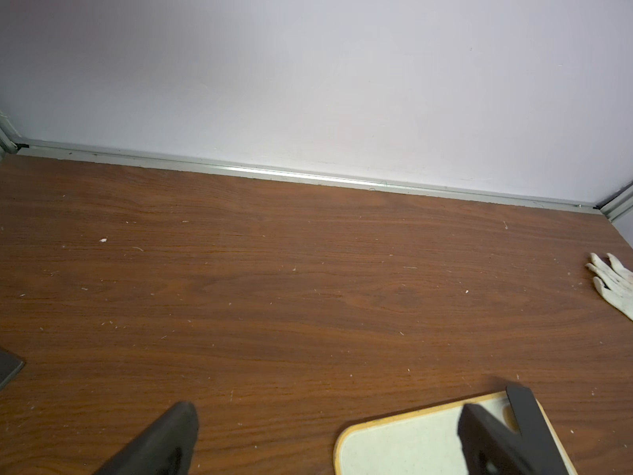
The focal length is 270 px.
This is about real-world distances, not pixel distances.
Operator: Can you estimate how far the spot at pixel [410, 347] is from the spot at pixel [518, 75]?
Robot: 39.0 centimetres.
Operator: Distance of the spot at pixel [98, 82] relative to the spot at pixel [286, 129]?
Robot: 24.5 centimetres.
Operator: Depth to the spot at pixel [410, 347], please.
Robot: 30.7 centimetres.
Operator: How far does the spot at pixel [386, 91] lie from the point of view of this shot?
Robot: 39.1 centimetres.
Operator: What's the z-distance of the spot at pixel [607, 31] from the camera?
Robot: 34.8 centimetres.
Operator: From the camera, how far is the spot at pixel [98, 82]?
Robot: 37.0 centimetres.
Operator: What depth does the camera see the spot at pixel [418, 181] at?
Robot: 50.6 centimetres.
